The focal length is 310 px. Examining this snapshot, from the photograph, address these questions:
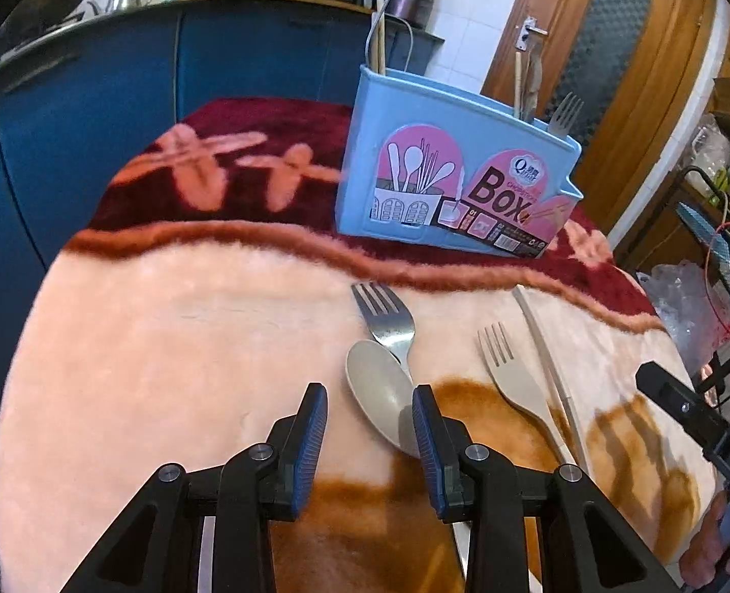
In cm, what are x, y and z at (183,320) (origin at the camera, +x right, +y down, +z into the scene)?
(-9.0, 1.1, 13.7)

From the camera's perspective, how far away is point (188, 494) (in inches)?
2.33

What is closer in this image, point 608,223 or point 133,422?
point 133,422

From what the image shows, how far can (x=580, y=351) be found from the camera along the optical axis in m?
0.182

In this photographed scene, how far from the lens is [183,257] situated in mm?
160

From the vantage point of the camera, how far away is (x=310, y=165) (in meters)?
0.260

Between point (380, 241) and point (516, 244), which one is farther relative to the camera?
point (516, 244)

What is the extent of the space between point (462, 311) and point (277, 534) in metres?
0.150

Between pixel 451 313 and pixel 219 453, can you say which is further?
pixel 451 313

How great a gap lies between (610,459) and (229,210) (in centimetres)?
30.2

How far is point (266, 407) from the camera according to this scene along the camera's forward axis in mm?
122

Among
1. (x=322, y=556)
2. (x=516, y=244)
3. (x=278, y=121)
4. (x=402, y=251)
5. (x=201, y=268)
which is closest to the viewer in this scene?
(x=322, y=556)

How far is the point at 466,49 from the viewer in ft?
3.512

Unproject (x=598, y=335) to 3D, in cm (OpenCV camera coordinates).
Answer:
(18.6, 2.9, 19.9)

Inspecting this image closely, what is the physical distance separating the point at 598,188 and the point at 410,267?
57.41 inches

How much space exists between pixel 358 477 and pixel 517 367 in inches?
4.22

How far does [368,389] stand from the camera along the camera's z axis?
5.07 inches

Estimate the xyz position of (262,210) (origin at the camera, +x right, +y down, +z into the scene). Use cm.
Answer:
(-7.3, -6.1, 20.8)

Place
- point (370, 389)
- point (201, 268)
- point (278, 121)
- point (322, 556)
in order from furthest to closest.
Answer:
point (278, 121), point (201, 268), point (370, 389), point (322, 556)

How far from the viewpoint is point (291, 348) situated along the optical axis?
14.2cm

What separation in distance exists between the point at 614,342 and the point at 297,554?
26.6cm

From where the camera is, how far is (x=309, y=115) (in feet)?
1.173

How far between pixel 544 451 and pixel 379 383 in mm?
97
